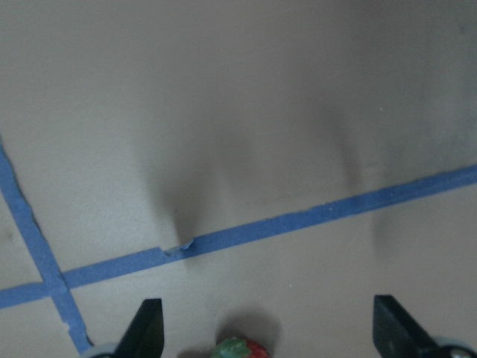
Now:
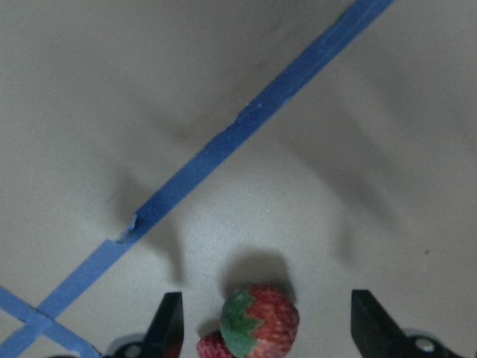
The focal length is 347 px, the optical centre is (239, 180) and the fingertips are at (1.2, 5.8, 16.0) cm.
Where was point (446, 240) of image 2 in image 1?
out of view
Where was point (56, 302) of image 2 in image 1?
[81, 276]
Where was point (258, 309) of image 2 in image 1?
out of view
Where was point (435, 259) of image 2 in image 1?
out of view
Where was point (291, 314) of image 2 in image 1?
out of view
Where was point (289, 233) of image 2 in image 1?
[295, 310]
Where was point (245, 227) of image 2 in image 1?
[266, 290]
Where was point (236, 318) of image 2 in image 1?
out of view
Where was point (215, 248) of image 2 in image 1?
[233, 295]
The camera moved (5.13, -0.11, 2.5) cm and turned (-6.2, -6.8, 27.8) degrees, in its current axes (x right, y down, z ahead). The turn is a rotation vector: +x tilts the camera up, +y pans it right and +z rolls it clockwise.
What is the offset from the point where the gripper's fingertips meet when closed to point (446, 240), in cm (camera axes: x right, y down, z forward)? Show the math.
Same point in image 1: out of view, so can't triangulate
Depth: about 16.6 cm
Right of the camera = (x - centre x) * depth / focal length = (446 - 239) * 16.6 / 347 = 9.9 cm
Down from the camera = (y - centre y) * depth / focal length = (240 - 180) * 16.6 / 347 = 2.9 cm
Offset = (right, down, depth) - fingertips = (9.9, 2.9, 16.6) - (1.2, 5.8, 16.0) = (8.7, -2.9, 0.6) cm
Would closing now pinch that exact spot? no
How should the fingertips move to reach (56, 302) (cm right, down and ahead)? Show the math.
Same point in image 1: (81, 276)
Lens distortion: small
With the camera's turn undone = (81, 276) rotated by (6.2, 6.8, -27.8) degrees = (180, 284)
Shift in x = 180 - 56 = 124 px
Pixels from centre = 180 - 239 = -59 px
Depth = (focal length * move right - pixels from centre * move ahead) / shift = (347 * 5.13 - (-59) * 2.5) / 124 = (1780.11 - (-147.5)) / 124 = 1927.61 / 124 = 15.5 cm
Right of the camera = (x - centre x) * depth / focal length = (56 - 239) * 15.5 / 347 = -8.2 cm
Down from the camera = (y - centre y) * depth / focal length = (302 - 180) * 15.5 / 347 = 5.4 cm
Offset = (right, down, depth) - fingertips = (-8.2, 5.4, 15.5) - (1.2, 5.8, 16.0) = (-9.4, -0.4, -0.5) cm
Would closing now pinch that exact spot? no
